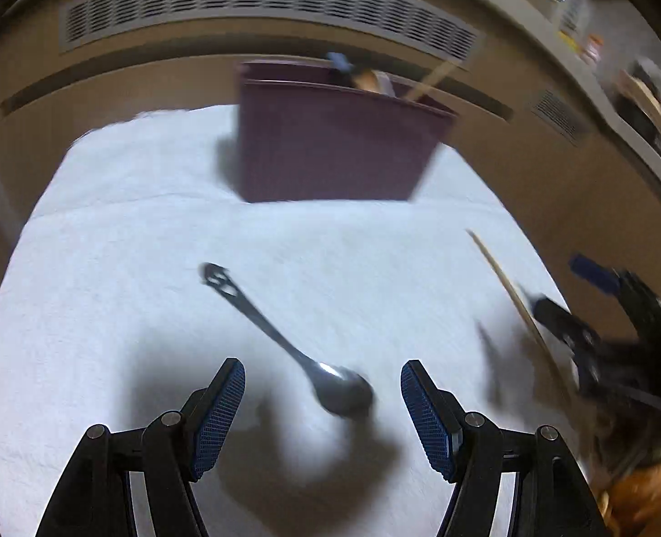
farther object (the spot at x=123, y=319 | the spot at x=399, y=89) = spot at x=399, y=89
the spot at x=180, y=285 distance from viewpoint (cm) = 15.9
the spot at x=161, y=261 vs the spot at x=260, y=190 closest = spot at x=161, y=261
